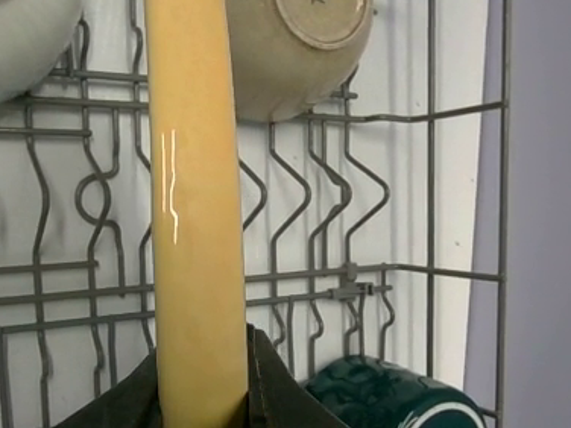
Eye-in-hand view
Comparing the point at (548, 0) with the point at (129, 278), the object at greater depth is the point at (548, 0).
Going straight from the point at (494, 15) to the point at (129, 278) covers 348 mm.
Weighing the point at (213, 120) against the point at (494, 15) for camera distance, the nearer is the point at (213, 120).
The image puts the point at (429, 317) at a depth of 405 mm.
